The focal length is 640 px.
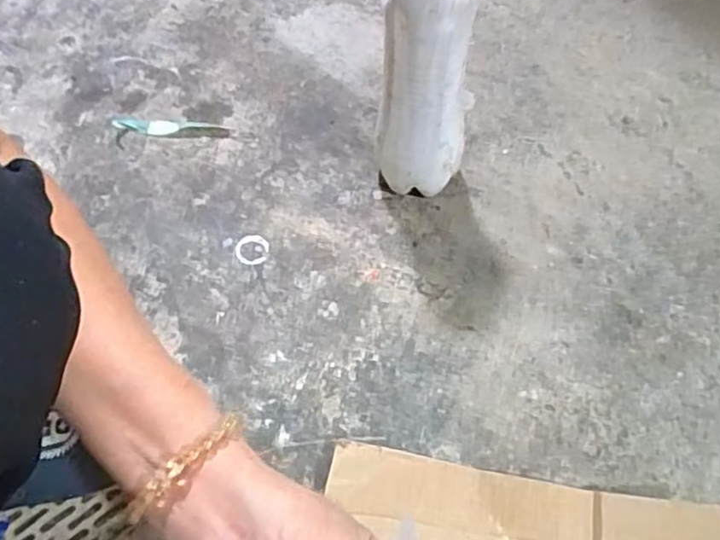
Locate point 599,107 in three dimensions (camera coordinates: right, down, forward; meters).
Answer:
(0.253, -0.172, 0.655)

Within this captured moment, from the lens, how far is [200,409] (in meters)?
0.301

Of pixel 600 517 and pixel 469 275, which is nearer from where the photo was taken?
pixel 600 517

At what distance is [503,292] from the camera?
0.556 metres

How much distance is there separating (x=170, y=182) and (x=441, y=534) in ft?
1.276

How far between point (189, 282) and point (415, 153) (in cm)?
22.3

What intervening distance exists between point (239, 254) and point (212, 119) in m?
0.158

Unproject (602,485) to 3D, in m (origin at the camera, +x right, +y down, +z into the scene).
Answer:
(0.182, 0.161, 0.479)

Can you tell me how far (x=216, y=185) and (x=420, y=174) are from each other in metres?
0.197

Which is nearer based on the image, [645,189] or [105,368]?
[105,368]

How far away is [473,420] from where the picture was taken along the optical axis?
50.5 cm

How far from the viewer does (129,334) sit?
310 millimetres

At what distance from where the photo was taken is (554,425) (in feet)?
1.650

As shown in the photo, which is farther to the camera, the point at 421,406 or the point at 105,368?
the point at 421,406

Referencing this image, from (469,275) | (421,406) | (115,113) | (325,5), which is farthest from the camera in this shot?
(325,5)

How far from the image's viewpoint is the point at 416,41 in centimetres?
43.4

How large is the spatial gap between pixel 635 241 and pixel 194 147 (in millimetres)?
429

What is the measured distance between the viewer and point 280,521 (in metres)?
0.286

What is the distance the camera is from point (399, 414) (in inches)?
20.07

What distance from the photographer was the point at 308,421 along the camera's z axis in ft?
1.660

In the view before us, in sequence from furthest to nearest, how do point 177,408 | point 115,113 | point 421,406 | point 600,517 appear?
1. point 115,113
2. point 421,406
3. point 600,517
4. point 177,408

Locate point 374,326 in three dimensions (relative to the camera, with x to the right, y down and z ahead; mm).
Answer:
(12, 47, 543)

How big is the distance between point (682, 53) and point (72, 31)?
2.237ft
